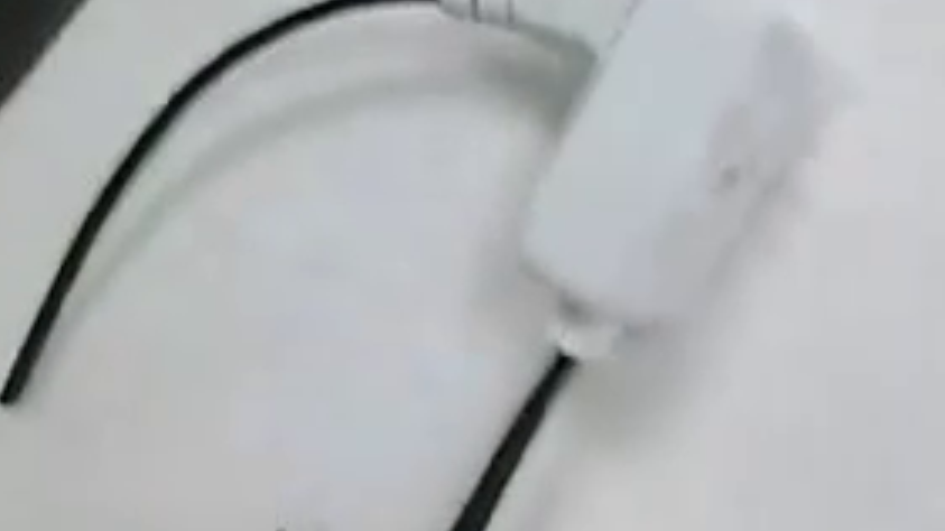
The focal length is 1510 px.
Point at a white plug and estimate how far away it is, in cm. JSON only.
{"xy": [701, 109], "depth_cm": 21.7}
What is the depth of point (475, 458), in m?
0.25
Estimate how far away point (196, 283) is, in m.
0.28
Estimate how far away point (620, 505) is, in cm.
23.5
